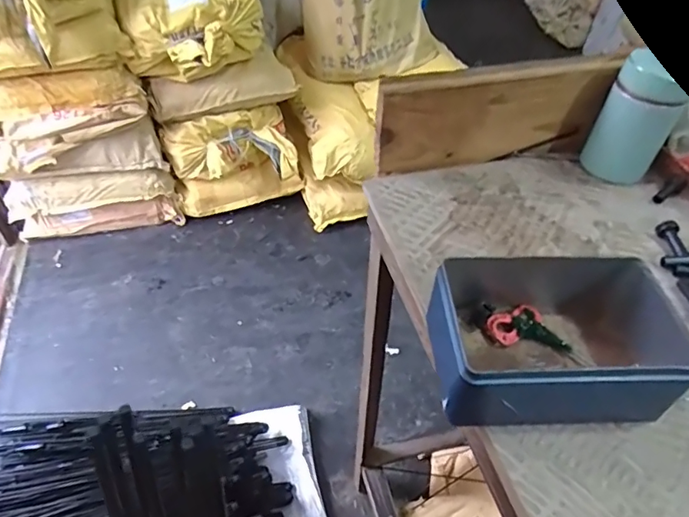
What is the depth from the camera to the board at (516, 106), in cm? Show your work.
Edges: (375, 128), (603, 101)
Physical size across the view ≈ 22.8 cm
Apparent size = √((603 − 375)² + (128 − 101)²) = 230 px
Focal length ≈ 500 px
Distance = focal length × physical size ÷ apparent size = 500 × 22.8 ÷ 230 = 49.6 cm
